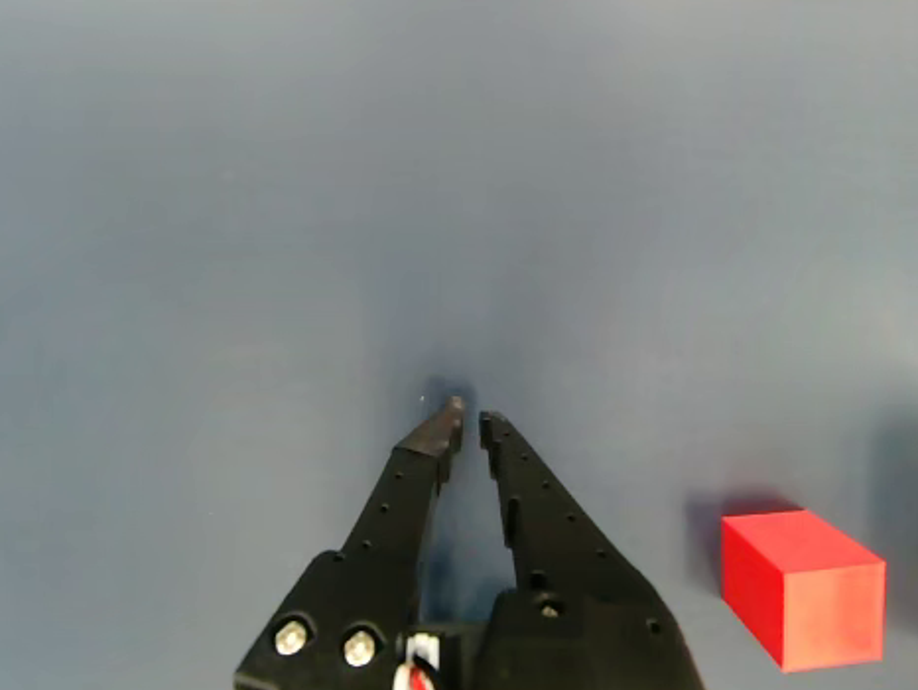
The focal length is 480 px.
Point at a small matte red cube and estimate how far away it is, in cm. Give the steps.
Pixel: (804, 586)
Opposite edges: (804, 511), (804, 669)
Span in pixels = 669 - 511 = 158 px
Physical span ≈ 4.4 cm
Distance from the camera = focal length * physical span / span in pixels = 480 * 4.4 / 158 = 13.4 cm
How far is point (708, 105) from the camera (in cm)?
15.2
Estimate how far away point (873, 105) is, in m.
0.153
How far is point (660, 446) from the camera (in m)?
0.157
